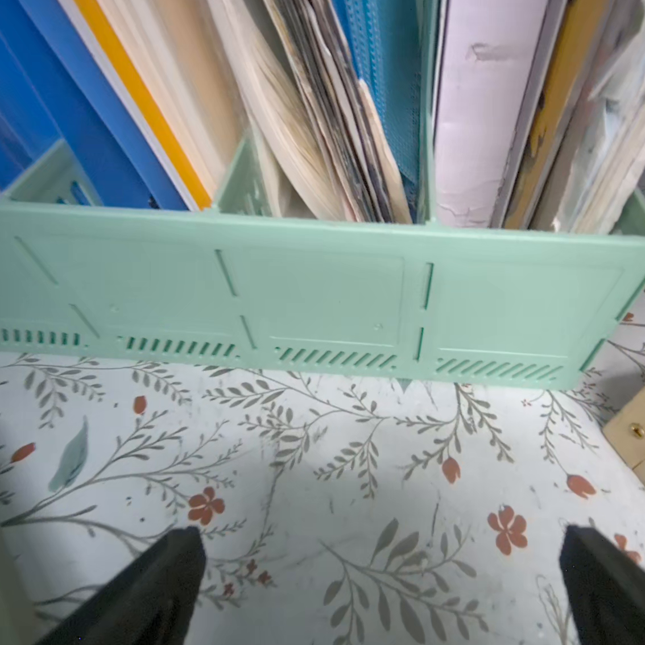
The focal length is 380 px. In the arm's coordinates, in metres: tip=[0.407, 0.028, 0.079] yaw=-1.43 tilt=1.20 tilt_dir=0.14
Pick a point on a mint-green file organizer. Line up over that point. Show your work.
Mint-green file organizer: pixel (224, 286)
Going straight down, the gripper lands at: (375, 597)
Error right in the picture ≈ -0.064 m
Error up in the picture ≈ 0.093 m
Picture right, in the arm's axes = (cos(yaw), sin(yaw)) = (cos(-1.43), sin(-1.43)) = (0.140, -0.990)
Picture up, in the arm's axes = (-sin(yaw), cos(yaw)) = (0.990, 0.140)
Move = error right × picture right + error up × picture up = -0.064 × (0.140, -0.990) + 0.093 × (0.990, 0.140) = (0.083, 0.076) m
Target = tip + move = (0.407, 0.028) + (0.083, 0.076) = (0.490, 0.104) m
Distance to move = √(0.083² + 0.076²) = 0.113 m
Lined up to begin with (within 0.02 m)? 0.113 ≥ 0.02, so no
